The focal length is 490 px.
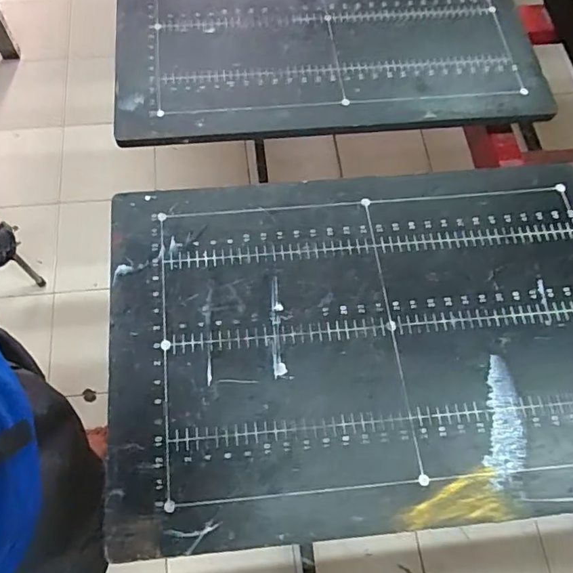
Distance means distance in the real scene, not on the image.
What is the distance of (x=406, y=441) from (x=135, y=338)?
1.003 ft

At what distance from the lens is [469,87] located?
2.342 feet

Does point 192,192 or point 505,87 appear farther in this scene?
point 505,87

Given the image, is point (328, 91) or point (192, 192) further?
point (328, 91)

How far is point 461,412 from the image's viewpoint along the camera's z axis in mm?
531

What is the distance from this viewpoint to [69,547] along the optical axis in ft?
2.018

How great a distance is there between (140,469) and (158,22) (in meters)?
0.629

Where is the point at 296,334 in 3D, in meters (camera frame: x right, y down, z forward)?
(0.009, 0.052, 0.549)

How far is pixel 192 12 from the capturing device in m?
0.731

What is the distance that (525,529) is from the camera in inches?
51.48

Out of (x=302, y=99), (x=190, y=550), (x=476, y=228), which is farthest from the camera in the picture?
(x=302, y=99)

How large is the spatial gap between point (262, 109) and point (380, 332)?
336mm

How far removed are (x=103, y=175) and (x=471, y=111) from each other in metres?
1.313

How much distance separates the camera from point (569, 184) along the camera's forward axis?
64.7cm

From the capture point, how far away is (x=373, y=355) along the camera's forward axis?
1.795 feet

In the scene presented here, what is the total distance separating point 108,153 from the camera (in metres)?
1.680

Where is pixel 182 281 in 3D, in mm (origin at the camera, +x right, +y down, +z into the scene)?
(-122, -7, 566)

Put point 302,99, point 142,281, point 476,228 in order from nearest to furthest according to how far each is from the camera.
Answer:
1. point 142,281
2. point 476,228
3. point 302,99

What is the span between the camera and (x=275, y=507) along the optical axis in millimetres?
484

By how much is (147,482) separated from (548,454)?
40.6 centimetres

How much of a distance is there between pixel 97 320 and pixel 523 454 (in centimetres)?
126.1

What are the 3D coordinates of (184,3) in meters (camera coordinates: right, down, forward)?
(-0.157, -0.432, 0.734)

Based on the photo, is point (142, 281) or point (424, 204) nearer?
point (142, 281)
